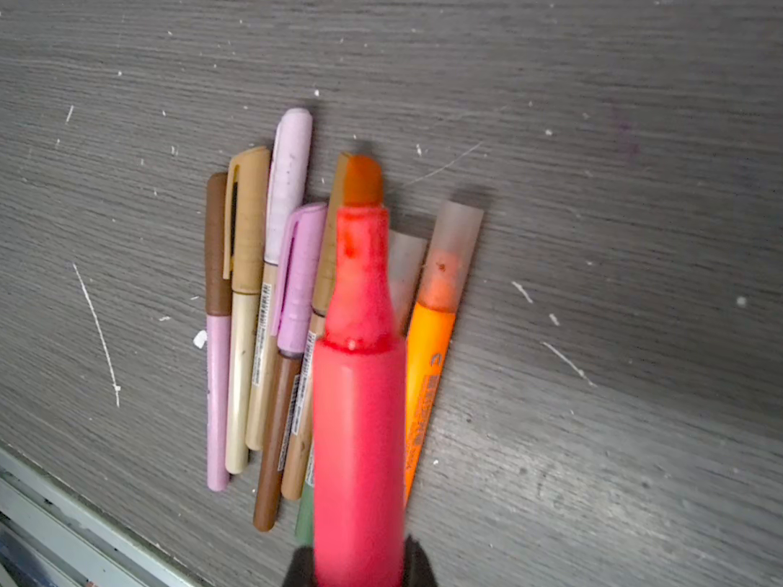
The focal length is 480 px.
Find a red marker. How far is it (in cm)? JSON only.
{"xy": [360, 350], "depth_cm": 6.8}
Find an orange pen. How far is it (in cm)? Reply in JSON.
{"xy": [456, 221], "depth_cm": 16.8}
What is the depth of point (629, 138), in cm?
15.2
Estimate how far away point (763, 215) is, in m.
0.139
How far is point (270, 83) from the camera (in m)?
0.206
